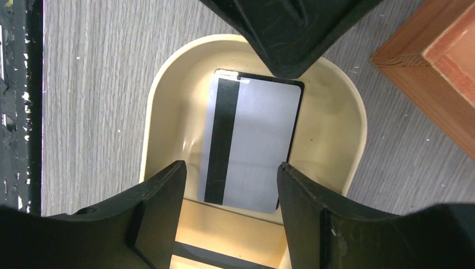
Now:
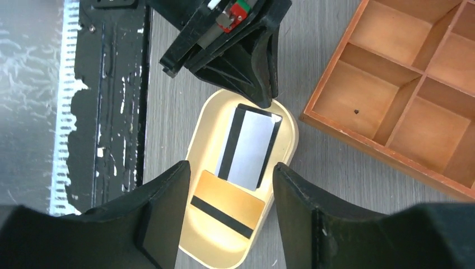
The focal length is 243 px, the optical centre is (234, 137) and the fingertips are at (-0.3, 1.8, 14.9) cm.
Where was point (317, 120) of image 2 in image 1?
[437, 71]
